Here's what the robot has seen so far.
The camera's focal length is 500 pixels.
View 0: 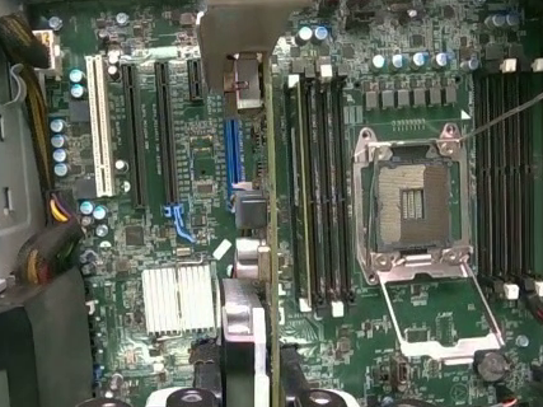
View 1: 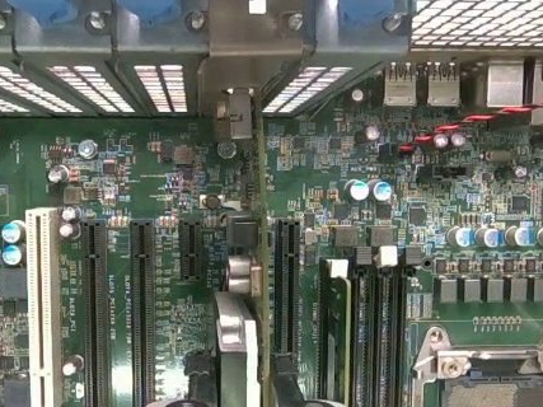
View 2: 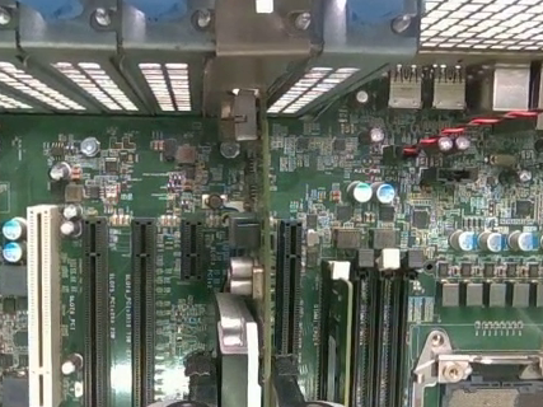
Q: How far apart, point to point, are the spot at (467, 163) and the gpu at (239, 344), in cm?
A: 14.0 cm.
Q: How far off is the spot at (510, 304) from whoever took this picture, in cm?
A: 22.8 cm.
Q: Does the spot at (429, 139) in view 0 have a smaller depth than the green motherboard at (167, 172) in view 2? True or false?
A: False.
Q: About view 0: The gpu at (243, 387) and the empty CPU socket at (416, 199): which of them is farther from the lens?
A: The empty CPU socket.
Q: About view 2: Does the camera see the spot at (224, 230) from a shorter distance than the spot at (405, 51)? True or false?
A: False.
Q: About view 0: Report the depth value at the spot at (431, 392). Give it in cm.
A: 35.4 cm.
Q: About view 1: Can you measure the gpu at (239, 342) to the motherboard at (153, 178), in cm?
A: 9.7 cm.
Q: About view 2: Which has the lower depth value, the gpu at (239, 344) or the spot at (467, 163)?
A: The gpu at (239, 344).
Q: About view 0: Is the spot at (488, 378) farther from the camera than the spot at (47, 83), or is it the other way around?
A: The spot at (488, 378).
